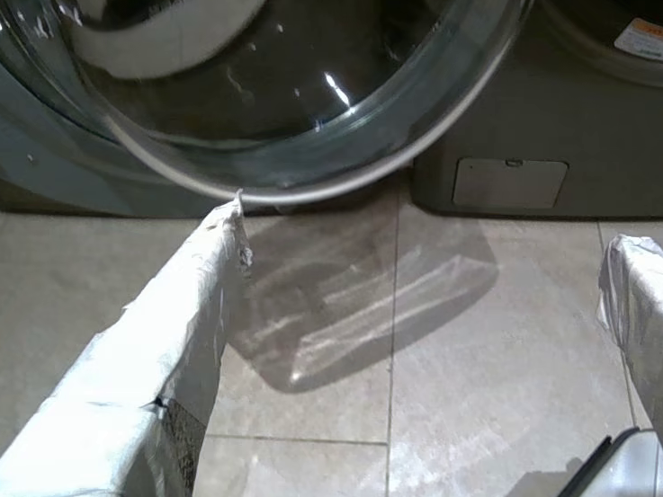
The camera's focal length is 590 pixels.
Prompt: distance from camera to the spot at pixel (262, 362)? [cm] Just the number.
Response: 88.2

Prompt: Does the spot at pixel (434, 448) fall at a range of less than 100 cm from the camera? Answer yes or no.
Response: yes

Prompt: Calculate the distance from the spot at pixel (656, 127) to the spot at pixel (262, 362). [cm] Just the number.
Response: 65.7

